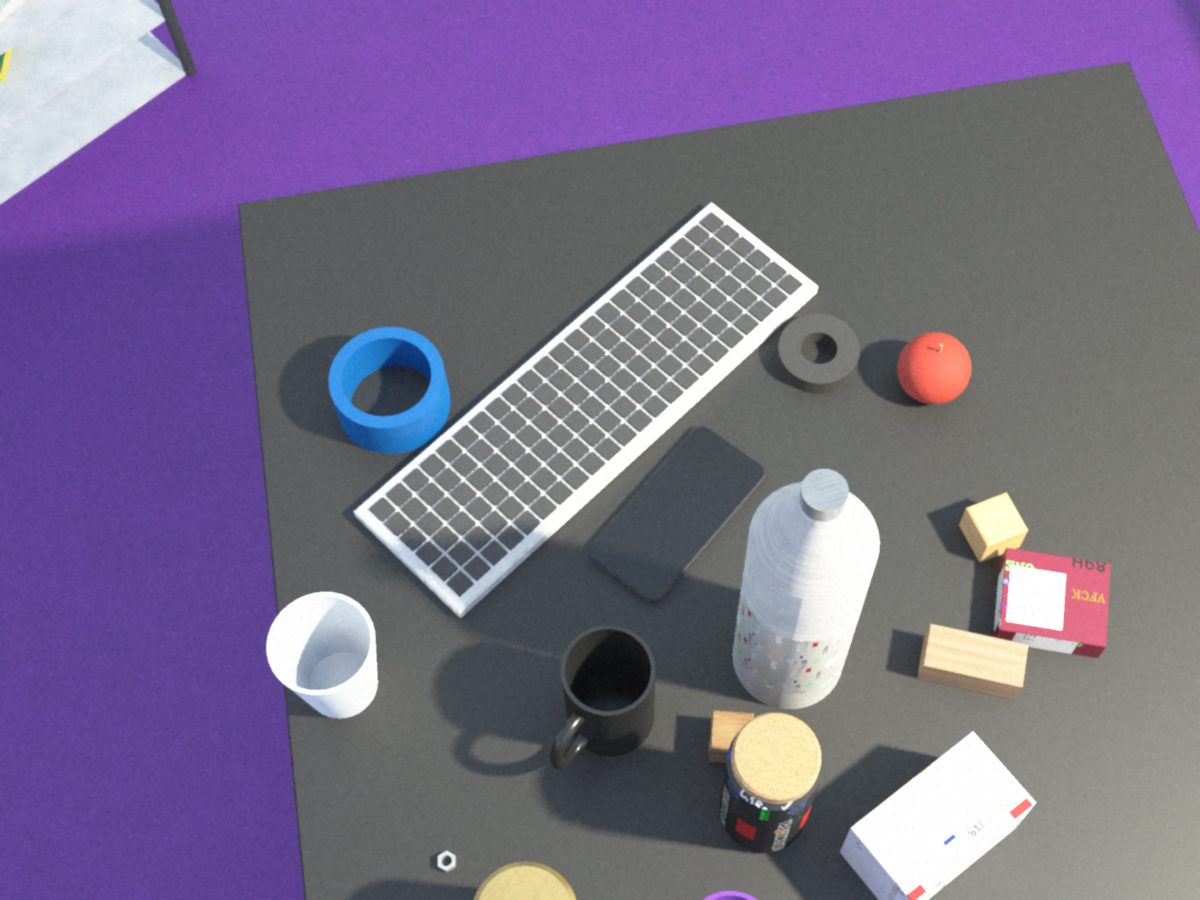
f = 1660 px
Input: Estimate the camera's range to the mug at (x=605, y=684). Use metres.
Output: Somewhere near 1.32 m.
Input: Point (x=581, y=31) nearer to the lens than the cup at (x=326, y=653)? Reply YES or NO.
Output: NO
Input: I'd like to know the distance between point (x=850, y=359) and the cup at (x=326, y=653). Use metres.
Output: The distance is about 0.51 m.
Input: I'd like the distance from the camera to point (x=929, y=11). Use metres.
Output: It's 2.74 m away.
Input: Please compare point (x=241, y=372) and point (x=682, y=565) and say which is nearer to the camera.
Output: I'd say point (x=682, y=565).
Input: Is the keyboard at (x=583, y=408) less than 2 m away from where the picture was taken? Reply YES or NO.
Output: YES
